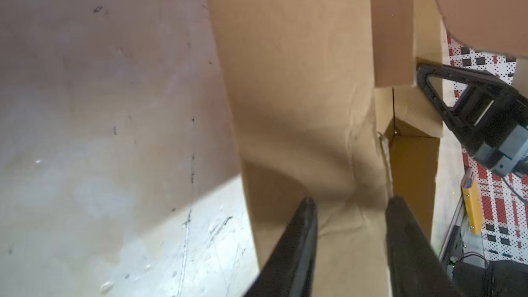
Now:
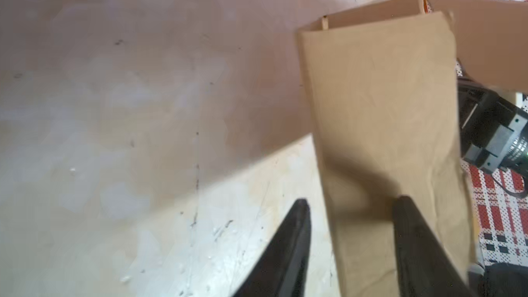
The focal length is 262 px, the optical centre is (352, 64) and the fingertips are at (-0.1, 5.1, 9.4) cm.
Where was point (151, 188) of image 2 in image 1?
[137, 182]
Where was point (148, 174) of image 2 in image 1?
[133, 167]
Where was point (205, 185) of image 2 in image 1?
[201, 179]
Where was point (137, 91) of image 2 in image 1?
[121, 69]
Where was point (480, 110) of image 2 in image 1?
[496, 107]
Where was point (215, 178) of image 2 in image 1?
[213, 170]
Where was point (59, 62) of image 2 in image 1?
[21, 29]
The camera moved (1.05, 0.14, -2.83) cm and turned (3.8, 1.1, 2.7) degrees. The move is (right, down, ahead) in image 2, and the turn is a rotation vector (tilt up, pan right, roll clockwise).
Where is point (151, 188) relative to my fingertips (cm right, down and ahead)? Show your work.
Same point in image 1: (137, 182)
Lens distortion: small
Without the rotation = (137, 182) rotated by (-3.8, -1.1, -2.7) degrees = (127, 217)
Disparity in y = 217 − 188 = 29 px
Pixels from centre = 217 − 64 = 153 px
Depth = (focal length × move down − pixels from centre × move ahead) / disparity = (262 × 0.14 − 153 × (-2.83)) / 29 = (36.68 − (-432.99)) / 29 = 469.67 / 29 = 16.2 cm
Right of the camera ≈ -12.5 cm
Down from the camera ≈ 7.2 cm
Offset = (right, down, depth) − fingertips = (-12.5, 7.2, 16.2) − (-0.1, 5.1, 9.4) = (-12.4, 2.1, 6.8) cm
Would the fingertips close on that exact spot? no
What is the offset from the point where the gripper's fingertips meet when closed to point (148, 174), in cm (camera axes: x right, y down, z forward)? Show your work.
Same point in image 1: (133, 167)
Lens distortion: small
Without the rotation = (133, 167) rotated by (-3.8, -1.1, -2.7) degrees = (123, 201)
Disparity in y = 201 − 174 = 27 px
Pixels from centre = 201 − 64 = 137 px
Depth = (focal length × move down − pixels from centre × move ahead) / disparity = (262 × 0.14 − 137 × (-2.83)) / 27 = (36.68 − (-387.71)) / 27 = 424.39 / 27 = 15.7 cm
Right of the camera ≈ -12.3 cm
Down from the camera ≈ 6.2 cm
Offset = (right, down, depth) − fingertips = (-12.3, 6.2, 15.7) − (-0.1, 5.1, 9.4) = (-12.2, 1.1, 6.3) cm
Would the fingertips close on that exact spot? no
